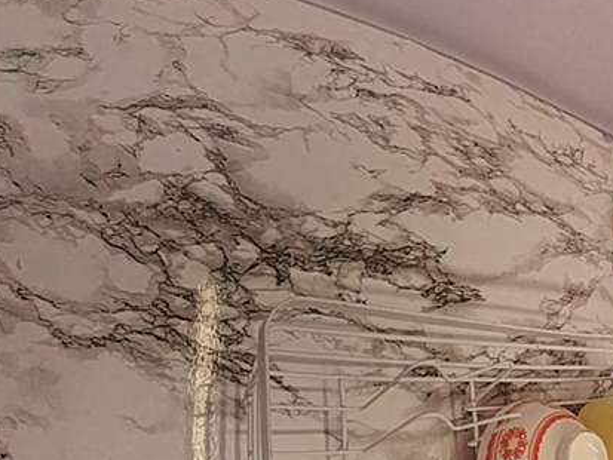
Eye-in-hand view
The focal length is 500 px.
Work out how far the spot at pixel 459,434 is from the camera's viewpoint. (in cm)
It's 36 cm away.

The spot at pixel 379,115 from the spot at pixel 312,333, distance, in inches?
Around 9 in, point to point.

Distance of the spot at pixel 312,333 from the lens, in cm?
Approximately 35 cm.

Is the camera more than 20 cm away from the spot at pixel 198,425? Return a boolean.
True

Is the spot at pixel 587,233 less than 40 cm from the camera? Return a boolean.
False

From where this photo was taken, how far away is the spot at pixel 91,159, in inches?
The camera is 14 in from the spot at pixel 91,159.

